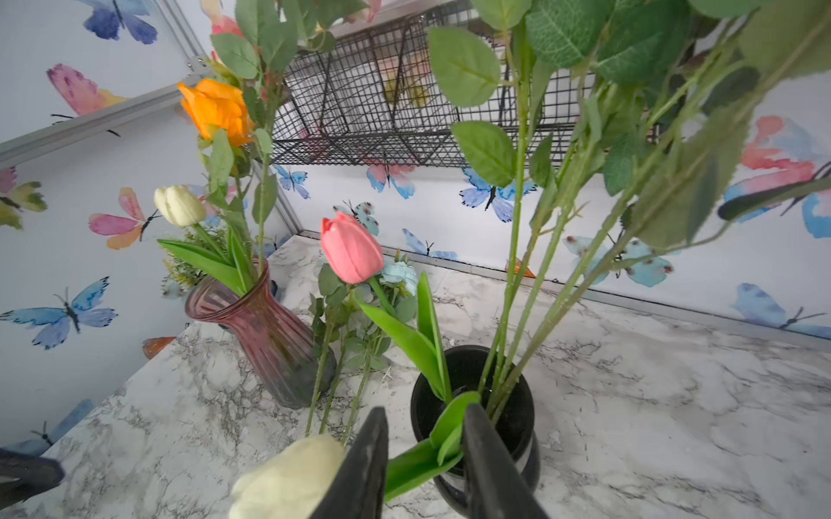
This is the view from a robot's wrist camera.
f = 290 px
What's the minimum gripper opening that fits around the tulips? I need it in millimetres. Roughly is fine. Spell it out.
Thirty-three millimetres

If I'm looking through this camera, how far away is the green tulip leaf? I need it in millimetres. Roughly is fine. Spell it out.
One hundred sixty millimetres

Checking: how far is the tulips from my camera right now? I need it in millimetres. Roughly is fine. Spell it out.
One hundred eighty-three millimetres

